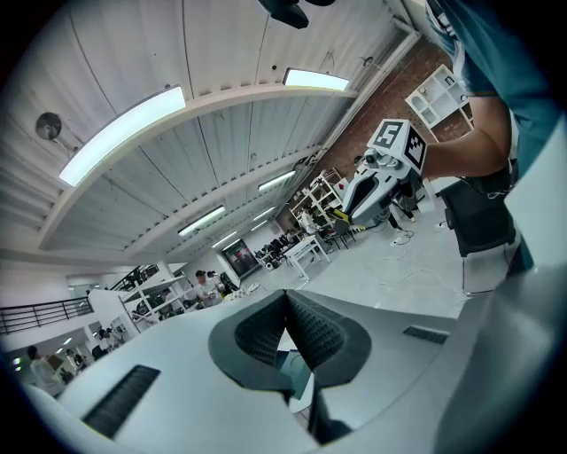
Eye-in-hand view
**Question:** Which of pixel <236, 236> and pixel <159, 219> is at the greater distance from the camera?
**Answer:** pixel <236, 236>

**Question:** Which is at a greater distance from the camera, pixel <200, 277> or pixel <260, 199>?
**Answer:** pixel <260, 199>

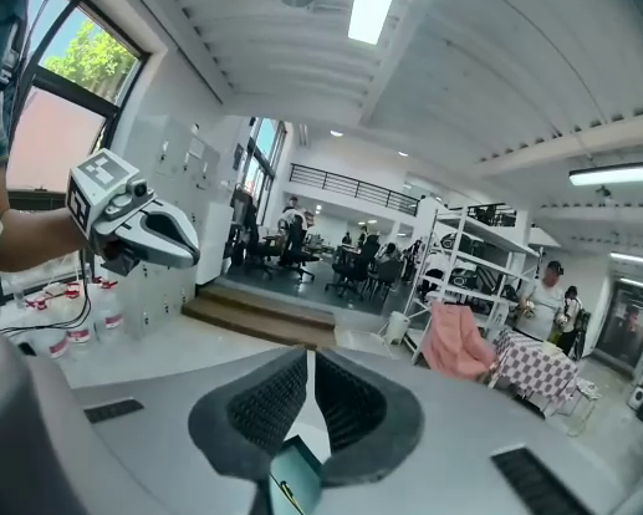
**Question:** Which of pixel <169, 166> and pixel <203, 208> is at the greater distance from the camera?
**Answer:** pixel <203, 208>

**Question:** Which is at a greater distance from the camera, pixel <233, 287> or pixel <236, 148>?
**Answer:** pixel <236, 148>

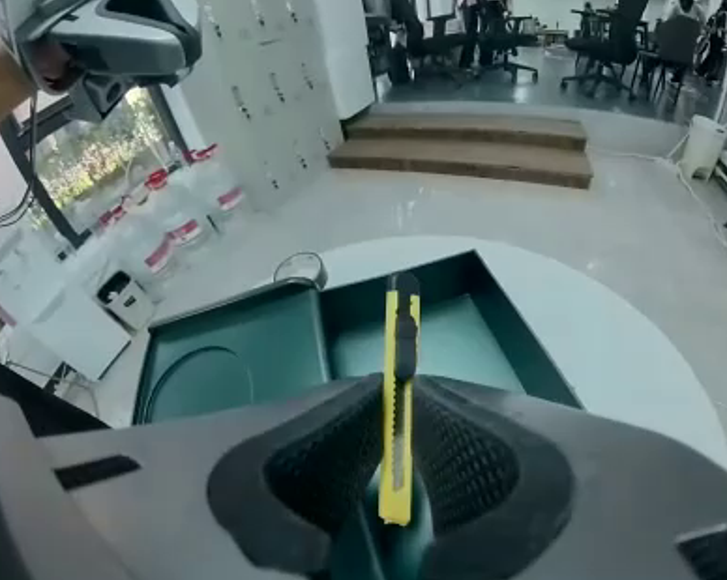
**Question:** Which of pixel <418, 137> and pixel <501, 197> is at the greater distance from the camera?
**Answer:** pixel <418, 137>

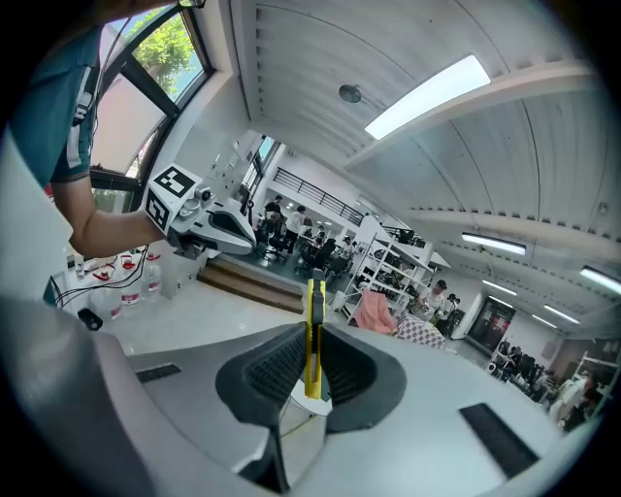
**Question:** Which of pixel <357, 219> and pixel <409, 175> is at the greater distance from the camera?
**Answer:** pixel <357, 219>

